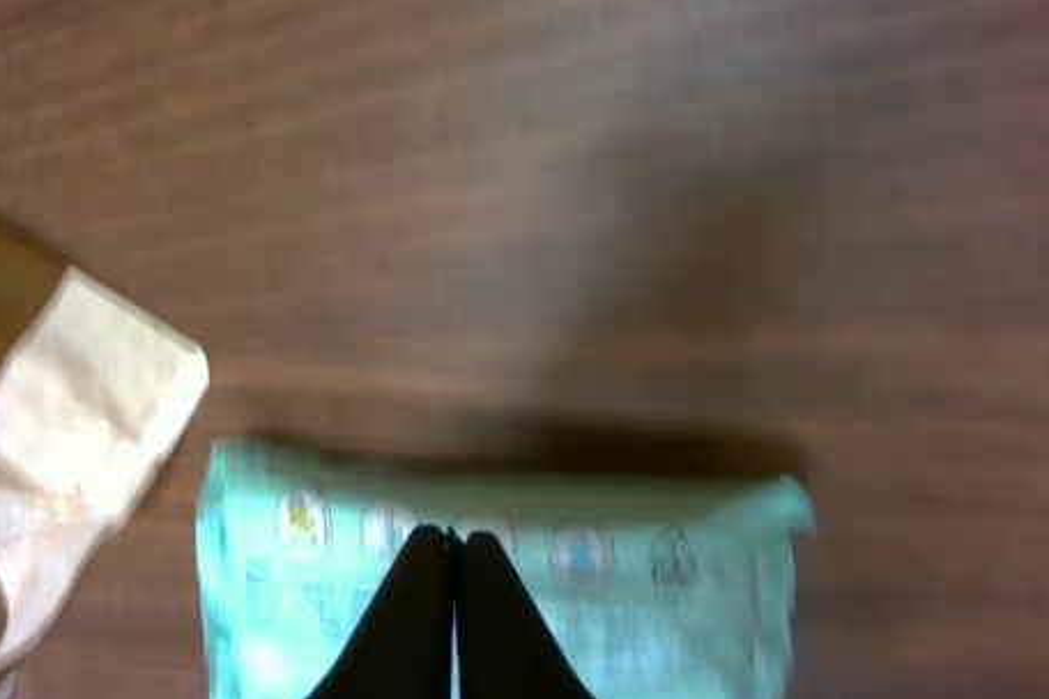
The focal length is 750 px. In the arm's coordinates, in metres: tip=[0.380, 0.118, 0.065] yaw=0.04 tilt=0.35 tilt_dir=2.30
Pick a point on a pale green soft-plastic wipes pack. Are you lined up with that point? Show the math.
Pale green soft-plastic wipes pack: at (654, 559)
Where the gripper would land: (537, 401)
Gap right in the image ≈ 0.025 m
Gap up in the image ≈ -0.022 m
Image right, in the arm's axes = (cos(yaw), sin(yaw)) = (cos(0.04), sin(0.04)) = (0.999, 0.040)
Image up, in the arm's axes = (-sin(yaw), cos(yaw)) = (-0.040, 0.999)
Move = gap right × image right + gap up × image up = 0.025 × (0.999, 0.040) + (-0.022) × (-0.040, 0.999) = (0.026, -0.021) m
New position = tip + move = (0.380, 0.118) + (0.026, -0.021) = (0.406, 0.097) m
Length of the move = √(0.026² + (-0.021)²) = 0.033 m
Lined up (within 0.02 m)? 0.033 ≥ 0.02, so no
